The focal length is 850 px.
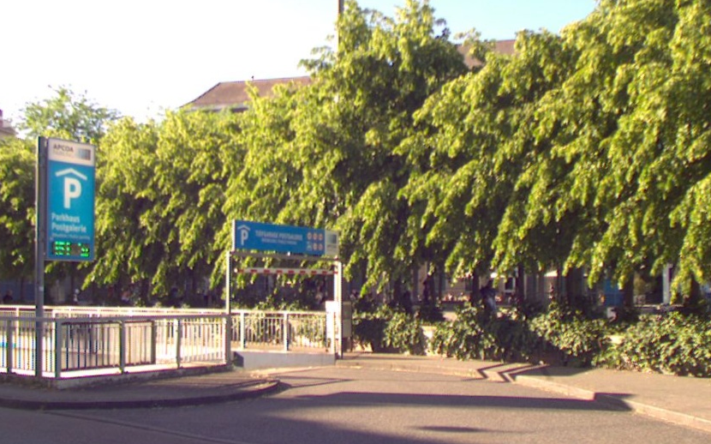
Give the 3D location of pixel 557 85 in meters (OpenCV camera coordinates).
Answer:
(3.73, -2.47, 16.80)

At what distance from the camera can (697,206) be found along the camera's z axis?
14719 mm

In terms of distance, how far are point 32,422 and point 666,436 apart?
7.52 meters

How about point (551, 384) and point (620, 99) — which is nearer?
point (551, 384)

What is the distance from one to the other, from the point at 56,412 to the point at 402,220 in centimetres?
1020

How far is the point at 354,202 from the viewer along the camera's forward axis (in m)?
20.3

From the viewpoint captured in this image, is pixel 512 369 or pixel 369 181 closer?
pixel 512 369

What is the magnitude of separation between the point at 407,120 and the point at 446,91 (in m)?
1.52

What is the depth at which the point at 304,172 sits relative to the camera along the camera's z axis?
878 inches

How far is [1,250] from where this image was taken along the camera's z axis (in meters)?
32.0

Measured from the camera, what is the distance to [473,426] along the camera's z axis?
10402mm

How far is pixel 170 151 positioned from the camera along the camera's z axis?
90.4 feet

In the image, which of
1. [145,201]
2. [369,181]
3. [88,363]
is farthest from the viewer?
[145,201]

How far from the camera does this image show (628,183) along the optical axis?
1569cm

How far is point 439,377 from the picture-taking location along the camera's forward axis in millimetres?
16514

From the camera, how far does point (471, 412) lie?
11438mm

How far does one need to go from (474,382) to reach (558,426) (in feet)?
16.3

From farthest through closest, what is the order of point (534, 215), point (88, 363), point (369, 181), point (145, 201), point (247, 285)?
point (145, 201) → point (247, 285) → point (369, 181) → point (534, 215) → point (88, 363)

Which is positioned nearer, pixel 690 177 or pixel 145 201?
pixel 690 177

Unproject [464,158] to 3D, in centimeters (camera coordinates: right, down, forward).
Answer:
(226, -130, 1868)

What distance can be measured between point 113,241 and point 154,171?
3152mm

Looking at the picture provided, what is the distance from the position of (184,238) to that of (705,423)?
18793 mm

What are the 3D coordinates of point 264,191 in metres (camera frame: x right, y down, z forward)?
(-2.42, -0.77, 22.49)
